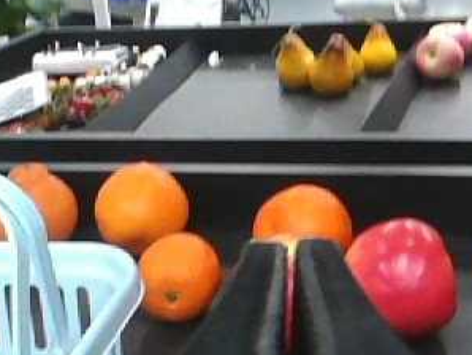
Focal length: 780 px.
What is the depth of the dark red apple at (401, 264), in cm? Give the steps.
Physical span ≈ 8.9 cm
Endpoints: (379, 224), (438, 327)
Apparent span = √((438 - 379)² + (327 - 224)²) = 119 px
Depth = focal length × physical span / apparent span = 780 × 8.9 / 119 = 58.3 cm
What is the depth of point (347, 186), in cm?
81.2
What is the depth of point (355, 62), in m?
1.320
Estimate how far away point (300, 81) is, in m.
1.333
